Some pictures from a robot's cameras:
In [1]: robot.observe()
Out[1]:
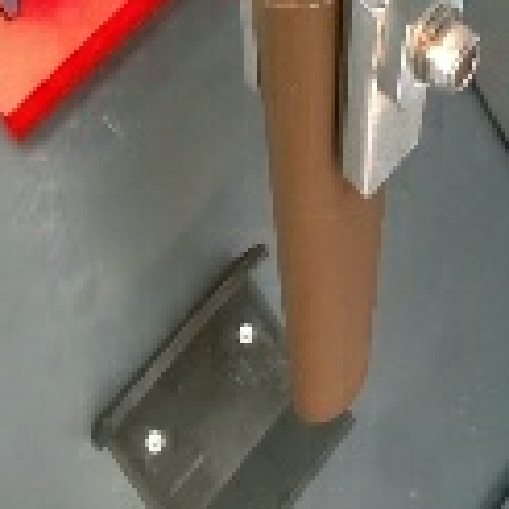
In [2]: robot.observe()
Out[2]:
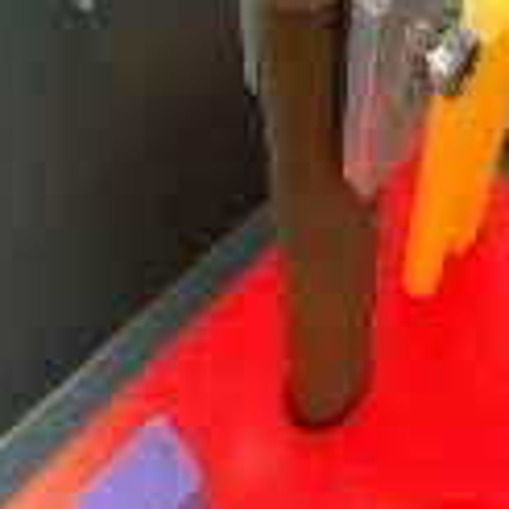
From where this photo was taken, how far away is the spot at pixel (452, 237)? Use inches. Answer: 10.1 inches
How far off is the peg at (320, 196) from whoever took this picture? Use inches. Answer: 6.0 inches
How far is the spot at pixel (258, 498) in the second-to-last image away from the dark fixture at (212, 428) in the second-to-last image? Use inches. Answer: 1.7 inches
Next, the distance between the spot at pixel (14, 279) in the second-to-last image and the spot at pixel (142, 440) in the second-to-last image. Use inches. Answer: 4.2 inches
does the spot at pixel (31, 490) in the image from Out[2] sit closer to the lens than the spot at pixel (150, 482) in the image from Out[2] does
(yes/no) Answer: No
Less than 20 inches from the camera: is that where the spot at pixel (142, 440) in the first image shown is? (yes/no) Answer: Yes
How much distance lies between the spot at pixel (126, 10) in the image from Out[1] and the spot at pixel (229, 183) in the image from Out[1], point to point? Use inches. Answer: 4.2 inches
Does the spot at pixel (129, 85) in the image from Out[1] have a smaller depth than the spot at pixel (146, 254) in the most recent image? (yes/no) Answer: No
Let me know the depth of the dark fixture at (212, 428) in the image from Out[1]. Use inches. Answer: 16.4 inches
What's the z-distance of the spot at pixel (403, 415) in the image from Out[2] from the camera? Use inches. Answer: 9.3 inches
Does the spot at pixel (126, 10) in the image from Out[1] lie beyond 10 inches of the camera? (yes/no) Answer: Yes
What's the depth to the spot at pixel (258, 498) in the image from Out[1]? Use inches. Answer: 15.8 inches
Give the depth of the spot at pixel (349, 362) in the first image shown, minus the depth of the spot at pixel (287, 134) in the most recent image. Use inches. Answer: 3.1 inches
